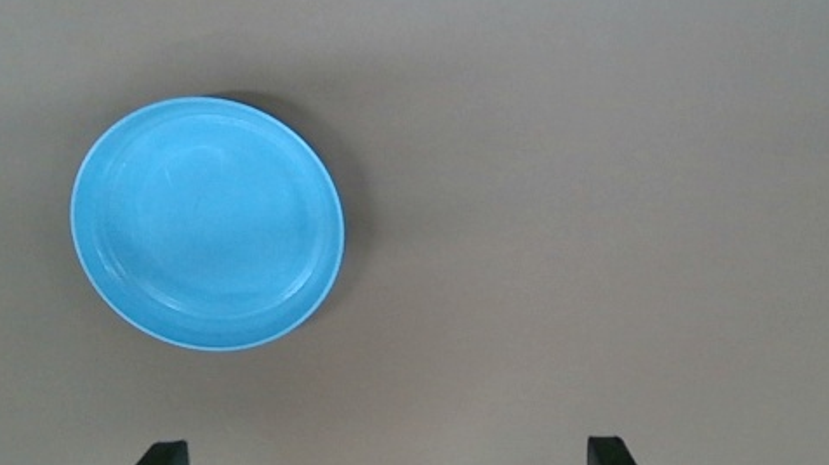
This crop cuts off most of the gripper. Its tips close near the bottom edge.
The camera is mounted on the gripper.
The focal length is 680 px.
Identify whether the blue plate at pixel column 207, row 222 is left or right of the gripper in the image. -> Left
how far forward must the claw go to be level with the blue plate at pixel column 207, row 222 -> 35.3 cm
